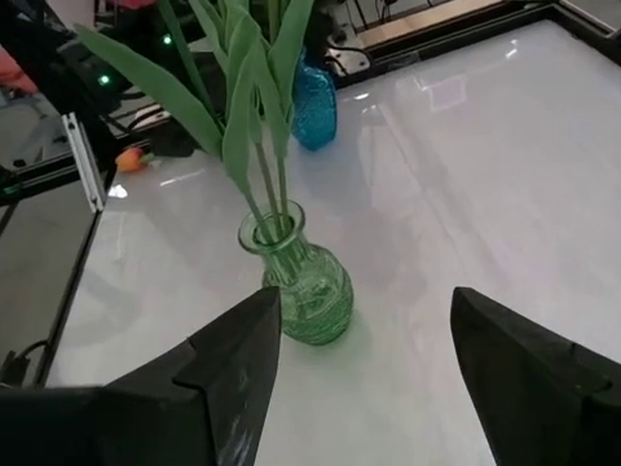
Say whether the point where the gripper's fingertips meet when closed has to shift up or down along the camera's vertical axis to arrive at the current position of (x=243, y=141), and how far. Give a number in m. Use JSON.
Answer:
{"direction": "up", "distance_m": 0.065}

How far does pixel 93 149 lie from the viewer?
682 mm

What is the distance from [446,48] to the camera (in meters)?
0.648

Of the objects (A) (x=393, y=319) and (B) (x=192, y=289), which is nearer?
(A) (x=393, y=319)

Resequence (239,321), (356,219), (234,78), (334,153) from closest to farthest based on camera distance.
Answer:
(239,321)
(234,78)
(356,219)
(334,153)

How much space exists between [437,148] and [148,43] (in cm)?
35.0

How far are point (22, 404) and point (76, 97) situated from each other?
0.709 m

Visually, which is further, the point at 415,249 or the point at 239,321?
the point at 415,249

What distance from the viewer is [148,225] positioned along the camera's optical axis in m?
0.584

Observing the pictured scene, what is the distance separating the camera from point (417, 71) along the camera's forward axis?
640 millimetres

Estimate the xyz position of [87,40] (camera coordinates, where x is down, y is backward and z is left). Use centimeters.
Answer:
(-6.6, -14.8, 7.7)

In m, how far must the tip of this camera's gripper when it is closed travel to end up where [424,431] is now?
0.239

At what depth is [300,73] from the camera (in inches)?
20.30

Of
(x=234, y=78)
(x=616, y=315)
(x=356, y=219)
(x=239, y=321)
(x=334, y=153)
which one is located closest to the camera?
(x=239, y=321)

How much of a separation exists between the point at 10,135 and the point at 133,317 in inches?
137.37

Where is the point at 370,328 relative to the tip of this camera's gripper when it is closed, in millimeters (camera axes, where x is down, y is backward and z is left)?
(65, -262, -38)

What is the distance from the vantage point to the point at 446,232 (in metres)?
0.415

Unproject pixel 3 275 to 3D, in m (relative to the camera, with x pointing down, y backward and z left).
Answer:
(0.212, -2.158, 1.538)

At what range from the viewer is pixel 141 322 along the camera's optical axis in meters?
0.464

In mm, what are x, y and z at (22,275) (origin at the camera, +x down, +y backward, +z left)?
(207, -2102, 1405)

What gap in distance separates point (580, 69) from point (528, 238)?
298mm

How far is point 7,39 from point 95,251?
0.293 metres

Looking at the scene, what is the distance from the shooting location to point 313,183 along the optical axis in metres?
0.533

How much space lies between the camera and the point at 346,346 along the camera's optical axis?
367mm

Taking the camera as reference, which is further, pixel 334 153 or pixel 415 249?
pixel 334 153

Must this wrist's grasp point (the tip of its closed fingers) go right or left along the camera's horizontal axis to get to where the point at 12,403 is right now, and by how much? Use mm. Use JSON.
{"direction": "left", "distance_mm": 41}

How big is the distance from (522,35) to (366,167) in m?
0.346
